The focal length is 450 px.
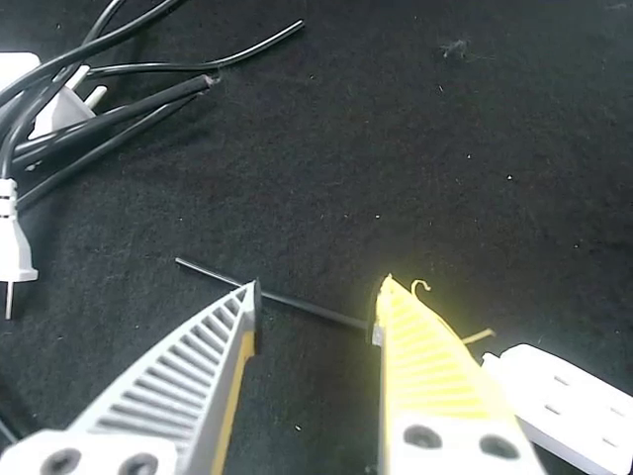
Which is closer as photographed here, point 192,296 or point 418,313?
point 418,313

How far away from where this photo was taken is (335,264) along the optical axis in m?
0.202

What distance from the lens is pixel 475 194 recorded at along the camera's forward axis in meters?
0.227

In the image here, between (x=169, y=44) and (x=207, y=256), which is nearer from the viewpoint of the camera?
(x=207, y=256)

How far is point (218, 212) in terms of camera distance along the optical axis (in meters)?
0.208

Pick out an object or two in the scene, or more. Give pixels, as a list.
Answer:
- thin black cable (213, 274)

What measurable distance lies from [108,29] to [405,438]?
26.2 centimetres

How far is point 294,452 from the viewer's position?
167 millimetres

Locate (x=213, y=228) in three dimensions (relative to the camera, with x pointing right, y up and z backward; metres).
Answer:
(-0.042, 0.001, -0.204)

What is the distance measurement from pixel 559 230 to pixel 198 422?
0.675 feet

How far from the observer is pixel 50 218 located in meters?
0.197

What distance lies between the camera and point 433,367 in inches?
3.67

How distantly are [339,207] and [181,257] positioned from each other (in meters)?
0.077

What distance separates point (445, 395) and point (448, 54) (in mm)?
239

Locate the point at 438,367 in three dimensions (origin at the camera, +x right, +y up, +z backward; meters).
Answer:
(0.028, -0.028, -0.093)

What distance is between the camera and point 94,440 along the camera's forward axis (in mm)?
71

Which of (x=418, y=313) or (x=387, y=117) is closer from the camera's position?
(x=418, y=313)

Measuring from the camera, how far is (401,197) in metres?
0.222
